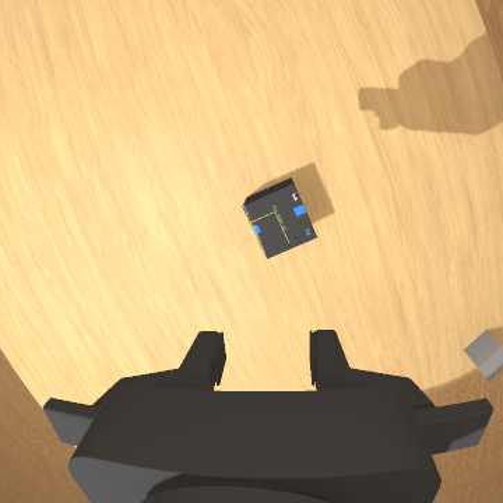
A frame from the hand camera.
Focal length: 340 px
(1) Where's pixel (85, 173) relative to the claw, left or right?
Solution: left
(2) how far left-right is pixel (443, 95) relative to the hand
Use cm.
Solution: right: 20.3
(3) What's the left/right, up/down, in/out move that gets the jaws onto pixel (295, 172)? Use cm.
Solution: right: 1.8 / up: 3.9 / forward: 29.1
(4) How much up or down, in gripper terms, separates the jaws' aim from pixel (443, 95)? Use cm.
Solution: up: 14.4
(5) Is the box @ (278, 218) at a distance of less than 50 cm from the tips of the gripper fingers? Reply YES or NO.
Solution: YES
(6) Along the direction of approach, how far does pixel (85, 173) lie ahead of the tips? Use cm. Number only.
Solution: 28.1
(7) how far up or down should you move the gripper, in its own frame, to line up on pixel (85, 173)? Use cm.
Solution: up: 5.0
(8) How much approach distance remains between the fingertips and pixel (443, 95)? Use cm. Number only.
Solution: 29.8
